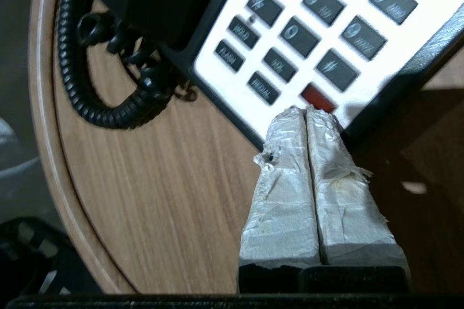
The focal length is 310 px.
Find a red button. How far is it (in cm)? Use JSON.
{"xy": [313, 95], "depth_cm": 13.0}
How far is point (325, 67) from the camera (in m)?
0.125
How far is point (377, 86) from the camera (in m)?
0.119
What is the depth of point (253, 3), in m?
0.133
